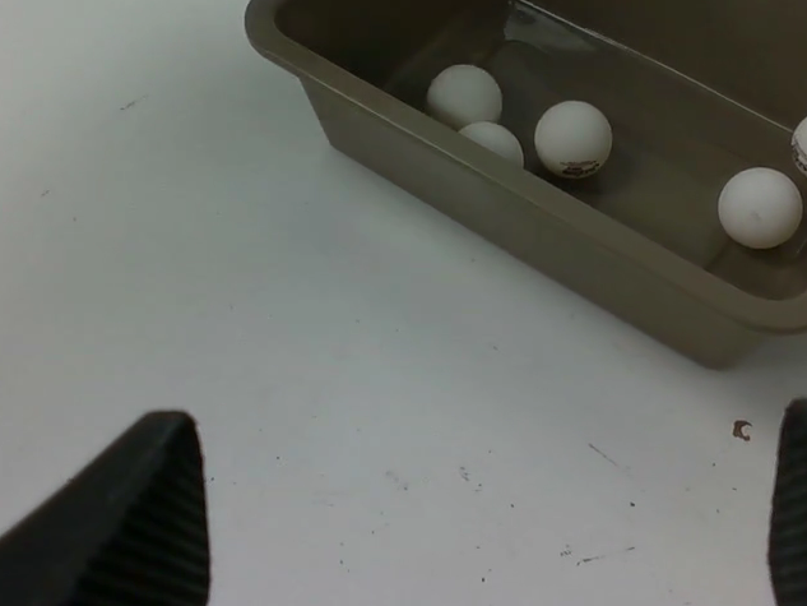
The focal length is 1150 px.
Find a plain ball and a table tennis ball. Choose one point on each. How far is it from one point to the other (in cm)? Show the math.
Plain ball: at (575, 130), depth ~ 58.9 cm
Table tennis ball: at (763, 207), depth ~ 55.4 cm
Difference across the image ~ 9.4 cm
Depth difference = 58.9 - 55.4 = 3.5 cm
Straight-line distance = sqrt(difference across the image**2 + depth difference**2) = sqrt(9.4**2 + 3.5**2) = 10.0 cm
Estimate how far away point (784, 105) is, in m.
0.64
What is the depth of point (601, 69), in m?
0.67
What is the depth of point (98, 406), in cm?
51.9
